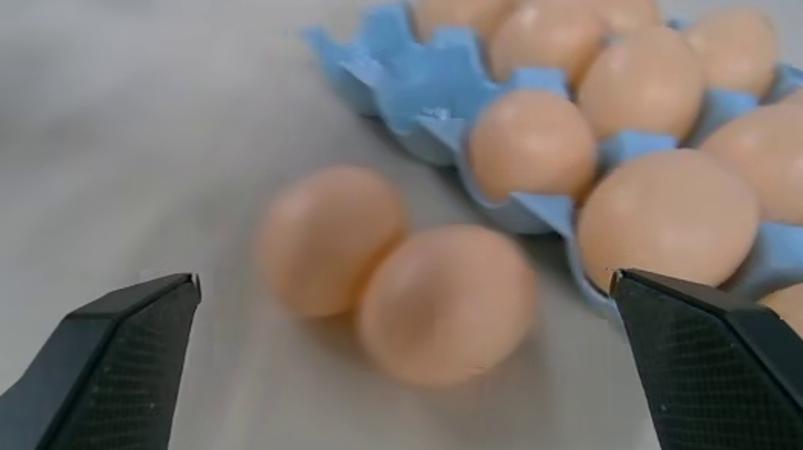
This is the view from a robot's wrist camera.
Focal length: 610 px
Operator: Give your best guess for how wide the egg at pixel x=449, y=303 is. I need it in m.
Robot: 0.044 m
